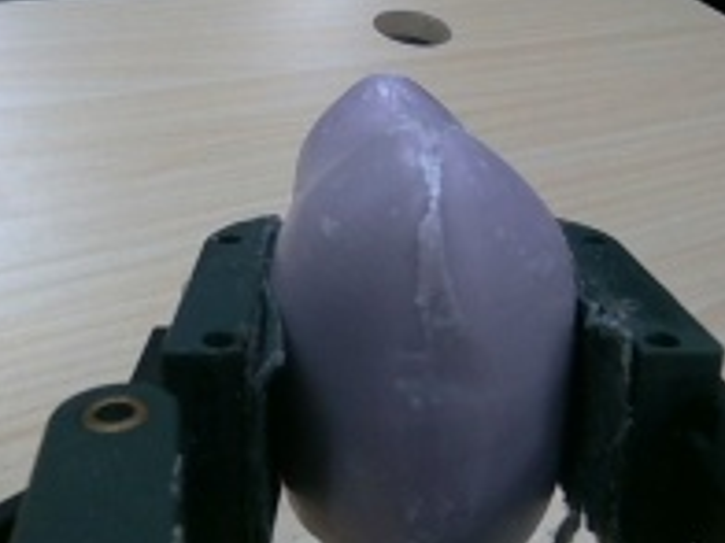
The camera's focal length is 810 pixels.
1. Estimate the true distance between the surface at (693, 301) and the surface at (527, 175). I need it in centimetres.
10.2 cm.
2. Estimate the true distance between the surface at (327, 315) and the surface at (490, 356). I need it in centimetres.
1.6 cm.
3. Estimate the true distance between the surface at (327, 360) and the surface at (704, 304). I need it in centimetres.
30.2 cm.
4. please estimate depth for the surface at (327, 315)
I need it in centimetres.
7.9 cm.
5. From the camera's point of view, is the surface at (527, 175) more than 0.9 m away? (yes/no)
No.
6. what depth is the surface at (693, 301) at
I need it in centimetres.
34.5 cm.
